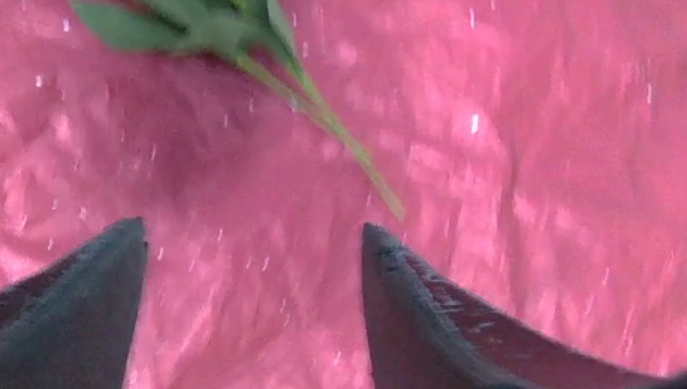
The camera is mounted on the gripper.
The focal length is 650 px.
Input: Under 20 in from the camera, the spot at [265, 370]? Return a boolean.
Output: True
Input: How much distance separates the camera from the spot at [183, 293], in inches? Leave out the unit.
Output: 8.4
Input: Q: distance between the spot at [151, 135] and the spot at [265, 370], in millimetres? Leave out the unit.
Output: 92
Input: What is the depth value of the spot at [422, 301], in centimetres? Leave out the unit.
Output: 9.8
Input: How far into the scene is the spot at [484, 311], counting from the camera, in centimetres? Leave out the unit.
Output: 9.6
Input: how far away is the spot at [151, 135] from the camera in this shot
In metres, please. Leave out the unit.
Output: 0.201
